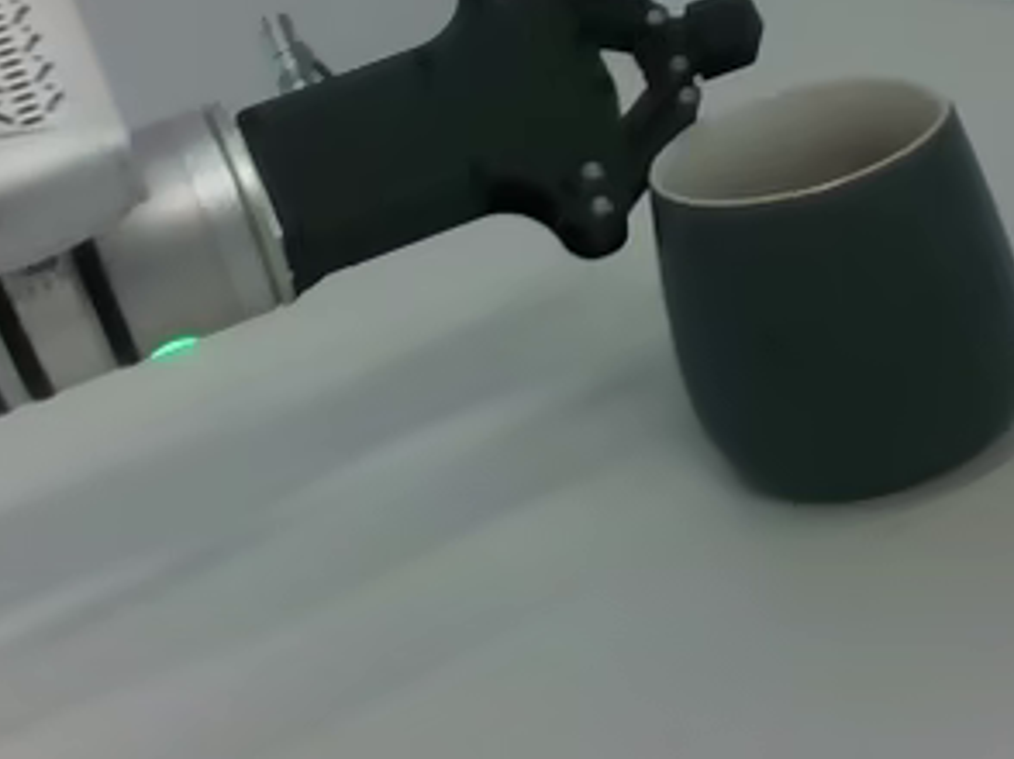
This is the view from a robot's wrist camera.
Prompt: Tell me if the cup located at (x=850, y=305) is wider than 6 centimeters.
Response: yes

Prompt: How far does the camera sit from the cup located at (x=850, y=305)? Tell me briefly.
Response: Roughly 50.6 centimeters.

